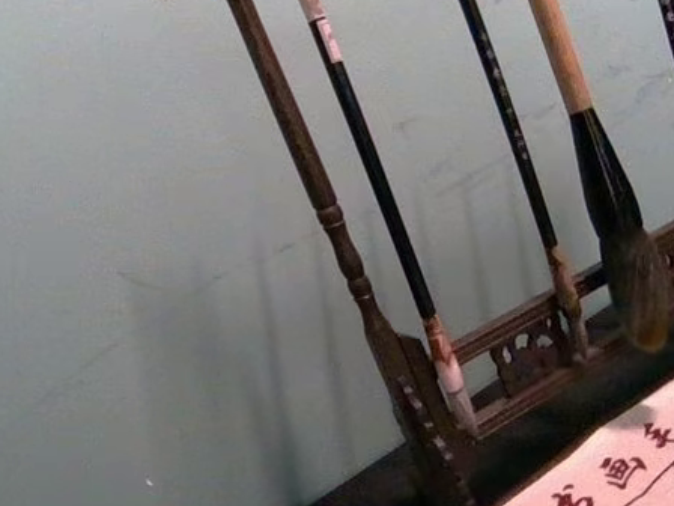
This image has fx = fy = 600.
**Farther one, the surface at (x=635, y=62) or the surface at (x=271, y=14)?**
surface at (x=635, y=62)

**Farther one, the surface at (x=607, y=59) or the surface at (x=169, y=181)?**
surface at (x=607, y=59)

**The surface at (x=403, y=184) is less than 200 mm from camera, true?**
no

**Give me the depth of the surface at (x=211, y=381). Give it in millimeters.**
365

